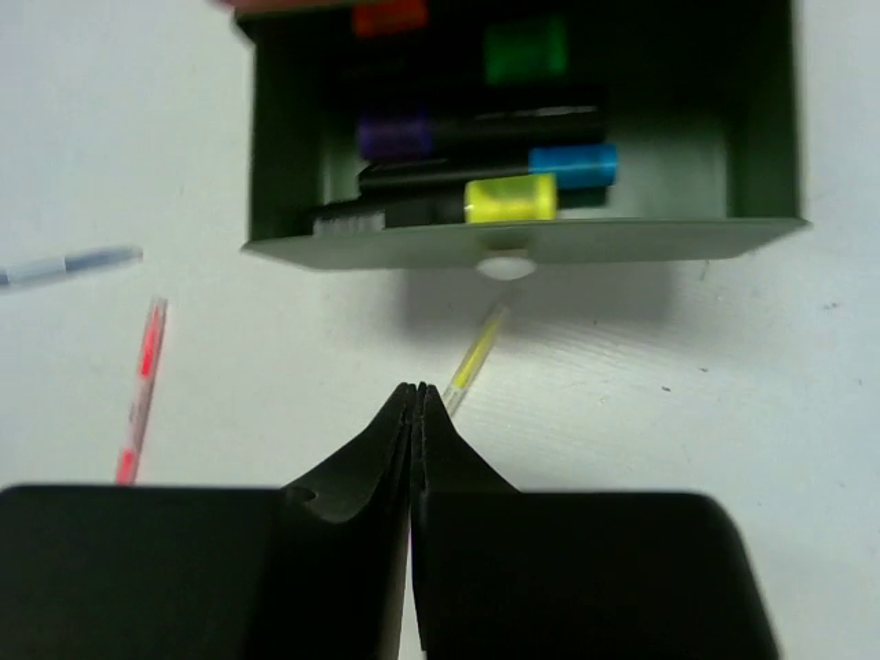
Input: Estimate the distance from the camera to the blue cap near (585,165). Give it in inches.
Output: About 8.0 inches from the camera.
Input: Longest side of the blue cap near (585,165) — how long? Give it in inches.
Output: I'd put the blue cap near (585,165) at 1.3 inches.
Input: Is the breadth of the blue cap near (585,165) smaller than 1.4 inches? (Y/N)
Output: Y
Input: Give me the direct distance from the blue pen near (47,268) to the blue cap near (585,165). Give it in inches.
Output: Approximately 14.7 inches.
